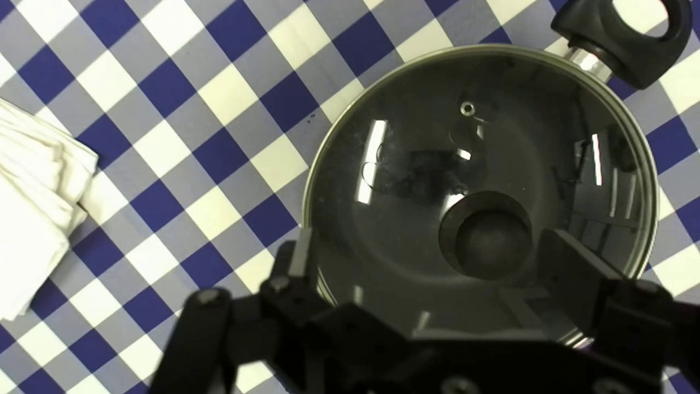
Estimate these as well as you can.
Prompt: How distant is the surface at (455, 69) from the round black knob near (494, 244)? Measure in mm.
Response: Looks like 123 mm.

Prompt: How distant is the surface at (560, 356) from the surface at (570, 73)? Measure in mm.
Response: Looks like 232 mm.

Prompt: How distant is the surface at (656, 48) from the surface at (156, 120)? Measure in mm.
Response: Looks like 415 mm.

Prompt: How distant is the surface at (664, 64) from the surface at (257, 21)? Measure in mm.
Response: Looks like 321 mm.

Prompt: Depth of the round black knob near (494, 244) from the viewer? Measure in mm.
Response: The depth is 244 mm.

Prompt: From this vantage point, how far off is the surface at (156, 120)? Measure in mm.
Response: About 401 mm.

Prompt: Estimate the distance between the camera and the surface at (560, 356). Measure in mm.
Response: Close to 92 mm.

